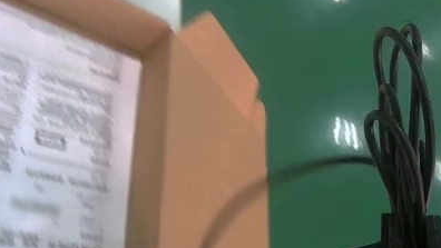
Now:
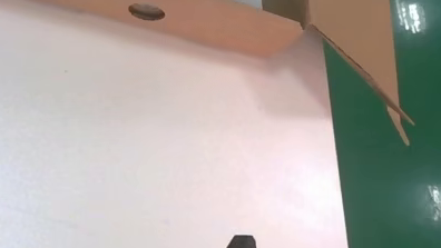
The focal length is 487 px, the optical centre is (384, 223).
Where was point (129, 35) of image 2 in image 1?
out of view
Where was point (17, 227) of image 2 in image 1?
out of view
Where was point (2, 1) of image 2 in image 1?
out of view
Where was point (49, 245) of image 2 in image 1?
out of view
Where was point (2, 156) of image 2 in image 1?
out of view
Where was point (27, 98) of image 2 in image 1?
out of view
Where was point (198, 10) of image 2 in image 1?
out of view
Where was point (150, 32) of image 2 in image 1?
out of view
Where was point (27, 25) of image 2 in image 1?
out of view
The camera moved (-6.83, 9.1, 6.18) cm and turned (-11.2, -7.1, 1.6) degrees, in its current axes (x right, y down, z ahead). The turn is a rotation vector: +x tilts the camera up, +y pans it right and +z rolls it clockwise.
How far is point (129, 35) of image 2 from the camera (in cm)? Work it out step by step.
In image 1: out of view, so can't triangulate
Depth ≈ 26.6 cm
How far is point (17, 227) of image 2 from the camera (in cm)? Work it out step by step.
In image 1: out of view, so can't triangulate
Depth ≈ 22.6 cm
